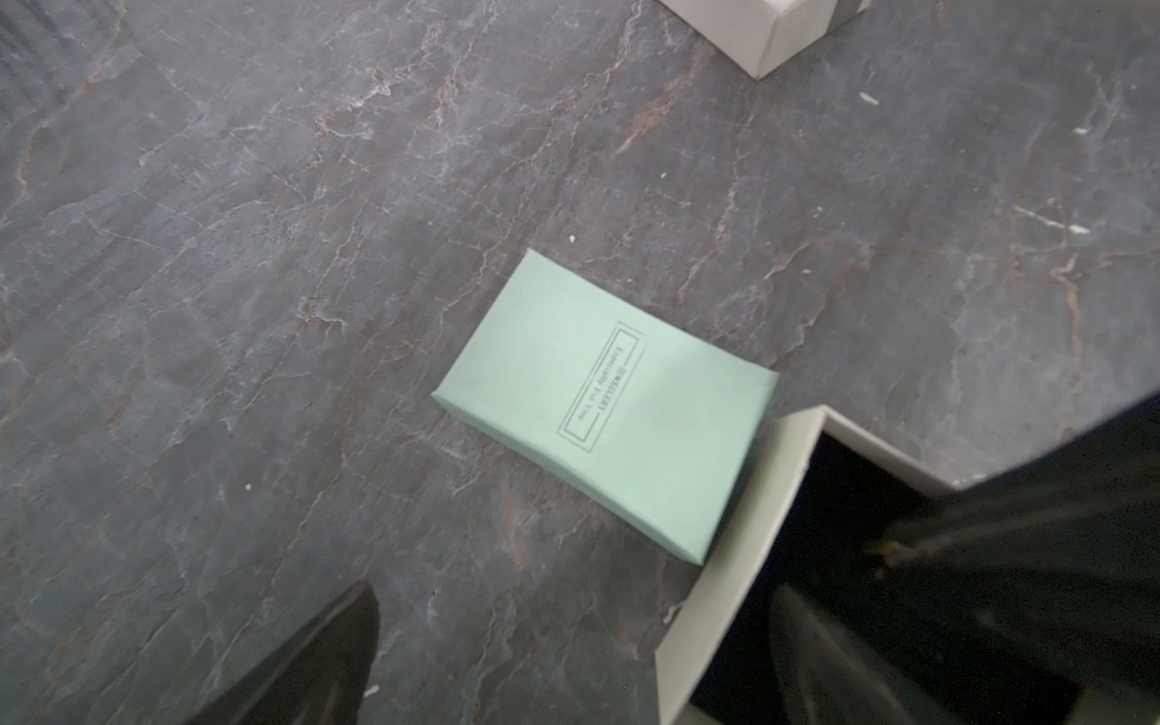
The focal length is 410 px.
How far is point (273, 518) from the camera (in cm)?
13.0
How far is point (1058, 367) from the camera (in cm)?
13.6
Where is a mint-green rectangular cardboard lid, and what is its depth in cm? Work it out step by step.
Pixel: (634, 409)
Opposite edges: (471, 336), (738, 471)
Span in the image = sqrt((738 - 471)^2 + (471 - 336)^2) = 299 px
Actual span: about 7.9 cm
Depth = focal length * actual span / span in the image = 410 * 7.9 / 299 = 10.8 cm
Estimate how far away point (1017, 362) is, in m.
0.14
